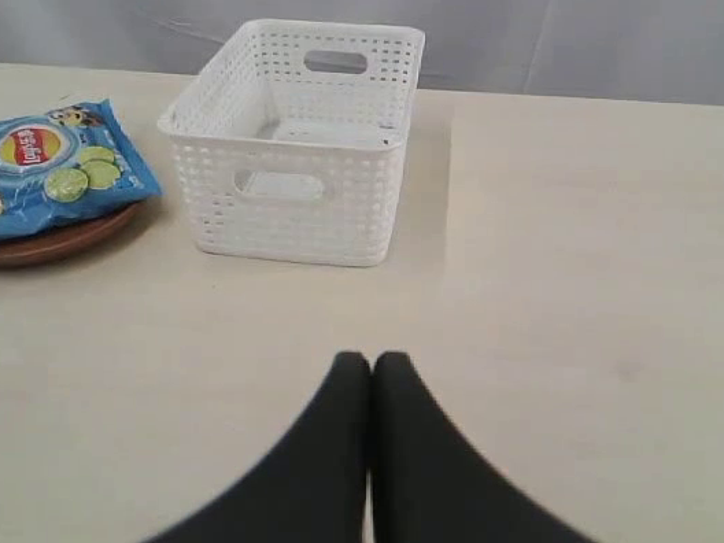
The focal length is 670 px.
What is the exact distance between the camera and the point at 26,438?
1.075 ft

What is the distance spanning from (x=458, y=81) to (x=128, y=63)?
1.723ft

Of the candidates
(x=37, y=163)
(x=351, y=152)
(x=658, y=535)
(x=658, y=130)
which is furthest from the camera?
(x=658, y=130)

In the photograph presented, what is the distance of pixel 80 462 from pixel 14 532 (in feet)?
0.12

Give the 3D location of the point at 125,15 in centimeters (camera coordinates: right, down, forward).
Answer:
(-36.1, -39.1, 101.4)

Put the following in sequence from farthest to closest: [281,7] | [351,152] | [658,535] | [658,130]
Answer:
[281,7] > [658,130] > [351,152] > [658,535]

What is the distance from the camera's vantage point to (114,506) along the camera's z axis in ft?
0.99

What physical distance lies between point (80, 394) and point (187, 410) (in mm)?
57

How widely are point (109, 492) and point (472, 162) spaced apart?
367mm

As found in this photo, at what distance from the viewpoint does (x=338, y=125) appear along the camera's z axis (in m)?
0.59

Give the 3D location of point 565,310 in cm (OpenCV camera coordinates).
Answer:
(12.1, 2.3, 40.8)

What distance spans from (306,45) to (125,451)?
1.204ft

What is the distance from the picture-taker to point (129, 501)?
0.30 m

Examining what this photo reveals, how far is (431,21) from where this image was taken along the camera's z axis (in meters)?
0.97

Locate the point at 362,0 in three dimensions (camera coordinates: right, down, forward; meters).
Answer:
(0.001, -0.393, 0.961)

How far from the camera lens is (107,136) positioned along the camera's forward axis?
0.48 meters

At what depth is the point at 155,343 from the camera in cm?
37.9

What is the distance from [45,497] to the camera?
304mm

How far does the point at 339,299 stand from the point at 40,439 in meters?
0.17

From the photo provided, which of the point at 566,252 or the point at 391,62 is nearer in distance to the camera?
the point at 566,252

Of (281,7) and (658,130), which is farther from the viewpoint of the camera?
(281,7)

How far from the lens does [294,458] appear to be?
3.19 inches

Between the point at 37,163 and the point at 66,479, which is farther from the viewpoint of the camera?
the point at 37,163
